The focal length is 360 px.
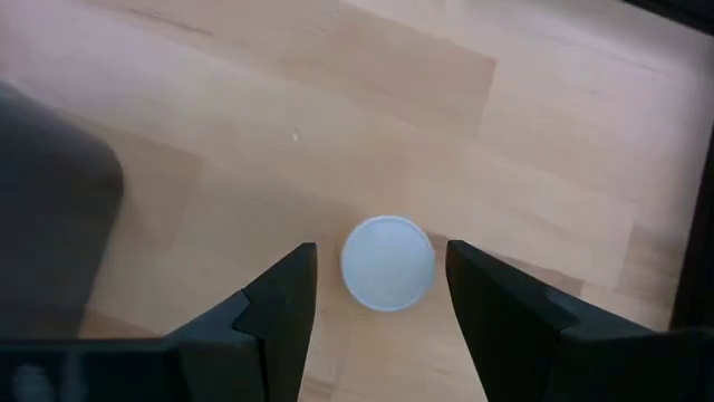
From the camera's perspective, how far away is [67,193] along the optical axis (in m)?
0.152

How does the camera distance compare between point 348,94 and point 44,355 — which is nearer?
point 44,355

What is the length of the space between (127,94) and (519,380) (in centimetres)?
17.6

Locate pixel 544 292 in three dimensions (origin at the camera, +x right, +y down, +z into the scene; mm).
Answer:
(38, 19, 72)

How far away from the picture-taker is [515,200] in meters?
0.166

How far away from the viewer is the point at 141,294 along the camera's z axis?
15.1 cm

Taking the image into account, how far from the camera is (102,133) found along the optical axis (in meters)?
0.155

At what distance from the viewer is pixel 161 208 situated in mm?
154

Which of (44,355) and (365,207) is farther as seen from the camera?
(365,207)

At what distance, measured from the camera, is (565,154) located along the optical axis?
0.170 meters

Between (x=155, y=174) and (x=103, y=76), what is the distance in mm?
49

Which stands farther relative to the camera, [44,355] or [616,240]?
[616,240]

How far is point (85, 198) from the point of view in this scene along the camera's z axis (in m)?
0.152

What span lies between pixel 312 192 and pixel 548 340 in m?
0.114

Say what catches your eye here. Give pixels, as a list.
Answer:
- white-capped amber bottle (386, 264)

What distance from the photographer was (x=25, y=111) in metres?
0.153

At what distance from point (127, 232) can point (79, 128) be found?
0.049 metres

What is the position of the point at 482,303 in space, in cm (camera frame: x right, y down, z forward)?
(3.0, 2.4, 8.4)
